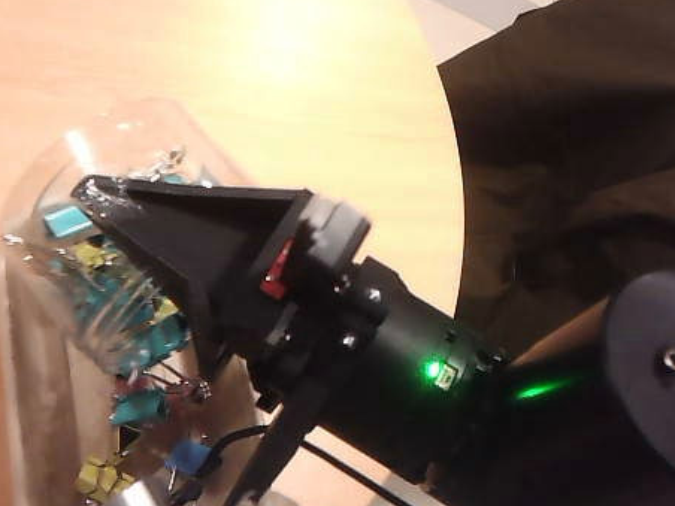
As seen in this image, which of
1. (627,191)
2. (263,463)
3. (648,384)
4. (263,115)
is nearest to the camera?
(648,384)

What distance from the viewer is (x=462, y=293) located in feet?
2.702

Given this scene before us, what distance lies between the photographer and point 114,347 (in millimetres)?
262

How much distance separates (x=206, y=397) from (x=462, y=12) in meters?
1.837

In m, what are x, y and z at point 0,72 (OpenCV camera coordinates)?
(-0.203, -0.109, 0.406)

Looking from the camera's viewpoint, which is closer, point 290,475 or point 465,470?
point 465,470

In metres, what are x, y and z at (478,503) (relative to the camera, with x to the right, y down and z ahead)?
(0.046, 0.082, 0.223)

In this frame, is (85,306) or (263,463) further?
(85,306)

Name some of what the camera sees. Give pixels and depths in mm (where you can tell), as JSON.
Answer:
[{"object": "tray", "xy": [17, 393], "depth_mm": 300}, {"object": "dark seat", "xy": [636, 124], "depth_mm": 729}, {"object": "tilted tub", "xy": [121, 158]}]

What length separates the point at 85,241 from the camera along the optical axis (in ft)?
0.821

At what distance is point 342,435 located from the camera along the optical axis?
0.226 metres

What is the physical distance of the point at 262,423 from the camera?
13.68 inches

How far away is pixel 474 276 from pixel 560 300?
10.6 cm

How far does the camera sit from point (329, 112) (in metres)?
0.512

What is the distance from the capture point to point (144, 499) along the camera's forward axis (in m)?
0.190

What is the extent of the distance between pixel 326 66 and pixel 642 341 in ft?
1.323

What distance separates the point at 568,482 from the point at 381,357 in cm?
6.3

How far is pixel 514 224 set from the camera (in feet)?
2.684
